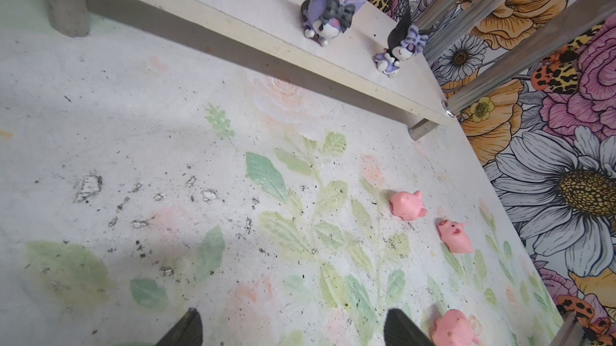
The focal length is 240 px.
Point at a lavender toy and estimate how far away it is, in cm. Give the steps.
Position in the image: (408, 39)
Opposite edges: (389, 36), (415, 55)
Apparent span = sqrt((415 - 389)^2 + (55 - 36)^2) = 32 px
Physical span: about 3.7 cm
Depth = focal length * physical span / apparent span = 240 * 3.7 / 32 = 27.8 cm
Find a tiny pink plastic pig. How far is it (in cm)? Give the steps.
Position in the image: (406, 203)
Opposite edges: (391, 210), (422, 201)
Apparent span = sqrt((422 - 391)^2 + (210 - 201)^2) = 32 px
Physical span: about 3.9 cm
Depth = focal length * physical span / apparent span = 240 * 3.9 / 32 = 29.2 cm
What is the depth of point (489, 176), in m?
0.66
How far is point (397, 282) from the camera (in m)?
0.26
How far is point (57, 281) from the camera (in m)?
0.12
